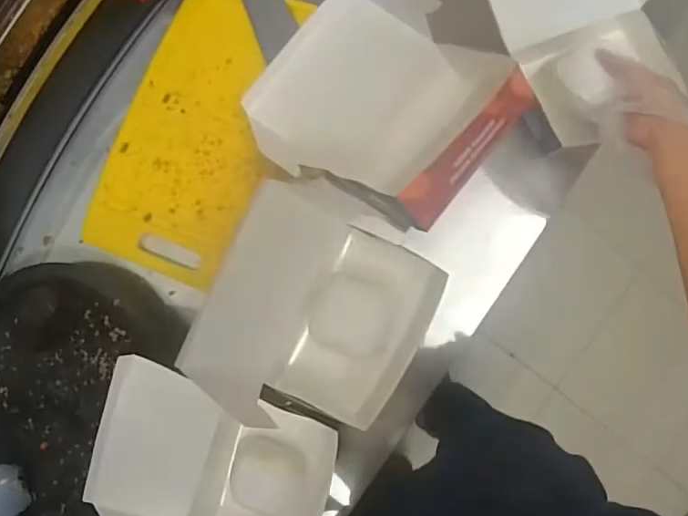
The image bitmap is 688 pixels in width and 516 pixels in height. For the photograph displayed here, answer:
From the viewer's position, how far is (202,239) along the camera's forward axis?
2.030ft

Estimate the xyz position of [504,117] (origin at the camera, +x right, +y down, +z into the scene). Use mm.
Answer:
(146, -137, 505)

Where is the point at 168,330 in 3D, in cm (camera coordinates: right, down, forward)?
(-19.4, 7.3, 59.2)

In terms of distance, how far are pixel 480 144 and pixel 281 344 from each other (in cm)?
26.9

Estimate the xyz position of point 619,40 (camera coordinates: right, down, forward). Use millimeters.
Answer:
(311, -277, 579)

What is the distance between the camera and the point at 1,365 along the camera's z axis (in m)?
0.622

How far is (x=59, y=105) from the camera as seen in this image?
0.642 meters

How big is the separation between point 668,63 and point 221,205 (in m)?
0.524

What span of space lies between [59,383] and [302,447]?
31.6 cm

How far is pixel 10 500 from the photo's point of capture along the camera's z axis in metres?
0.551

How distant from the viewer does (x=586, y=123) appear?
51.0 cm

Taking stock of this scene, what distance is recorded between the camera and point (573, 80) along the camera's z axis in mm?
523

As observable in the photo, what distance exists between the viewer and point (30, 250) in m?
0.657

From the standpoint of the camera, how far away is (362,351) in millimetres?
588

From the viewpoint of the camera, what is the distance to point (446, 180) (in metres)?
0.503
